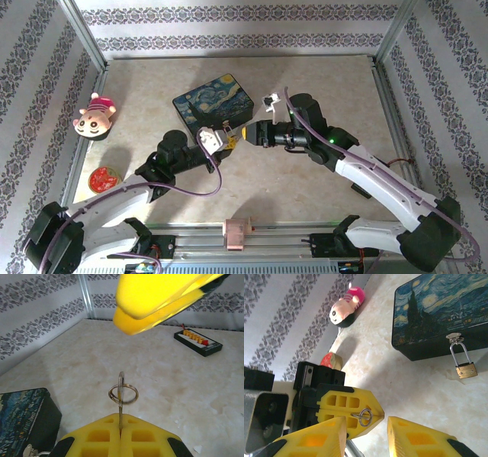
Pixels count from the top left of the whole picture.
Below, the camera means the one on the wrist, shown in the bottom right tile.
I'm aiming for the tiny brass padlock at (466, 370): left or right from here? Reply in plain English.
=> My answer: right.
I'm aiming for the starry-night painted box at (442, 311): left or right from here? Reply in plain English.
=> My answer: right.
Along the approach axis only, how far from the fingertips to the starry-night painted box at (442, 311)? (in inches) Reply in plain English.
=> 8.8 inches in the pointing direction.
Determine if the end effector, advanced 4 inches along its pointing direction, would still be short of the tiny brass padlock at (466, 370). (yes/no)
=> Yes
